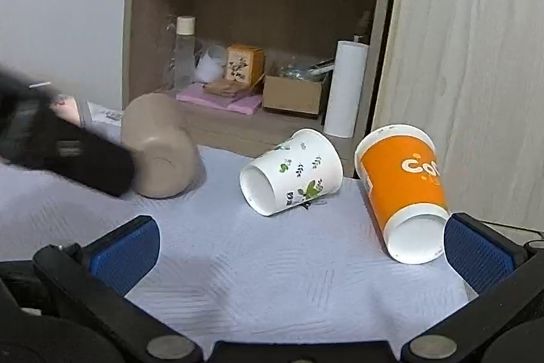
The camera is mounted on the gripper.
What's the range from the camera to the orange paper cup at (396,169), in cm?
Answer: 40.5
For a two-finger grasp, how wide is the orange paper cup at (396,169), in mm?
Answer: 67
